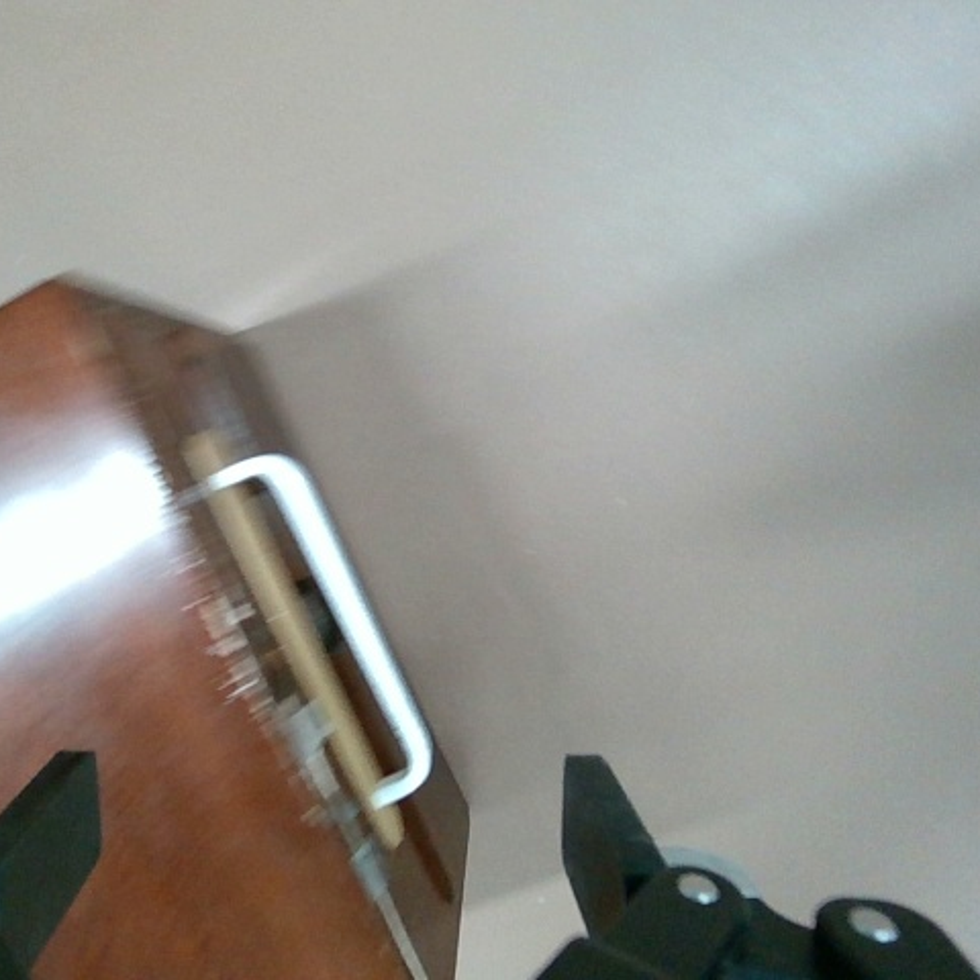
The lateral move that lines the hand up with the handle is 33 millimetres left.
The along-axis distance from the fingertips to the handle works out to 195 millimetres.
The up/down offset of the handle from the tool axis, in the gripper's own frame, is 54 millimetres up.
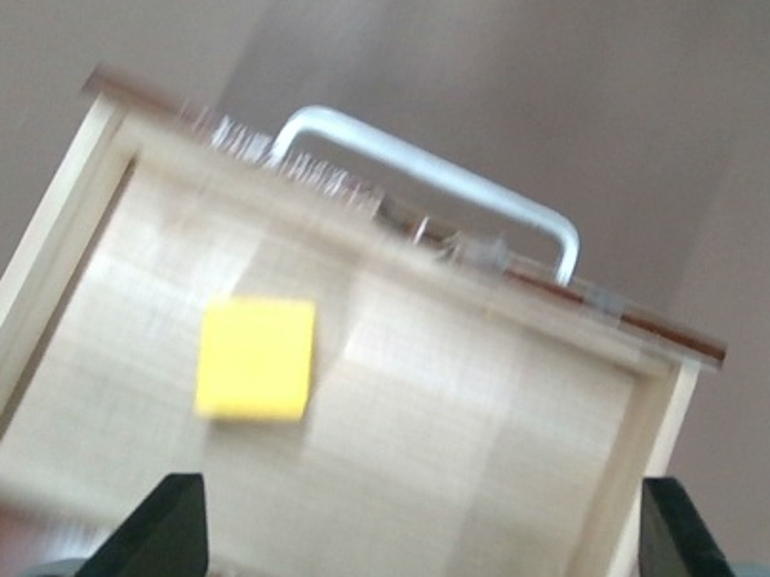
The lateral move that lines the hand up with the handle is 83 millimetres left.
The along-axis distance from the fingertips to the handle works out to 358 millimetres.
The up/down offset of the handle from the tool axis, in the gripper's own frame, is 109 millimetres up.
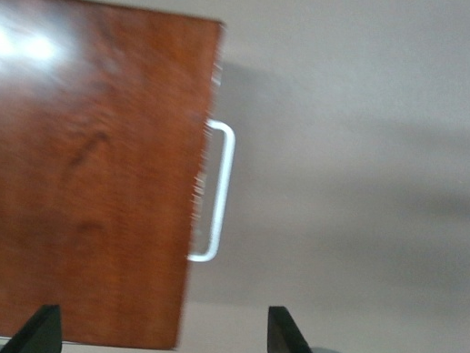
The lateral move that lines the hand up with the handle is 54 millimetres right.
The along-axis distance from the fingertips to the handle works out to 422 millimetres.
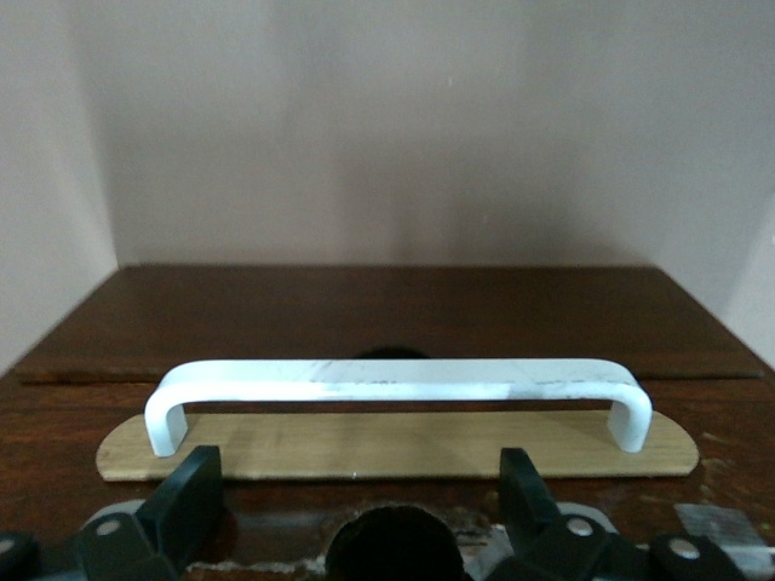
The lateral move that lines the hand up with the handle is 15 millimetres left.
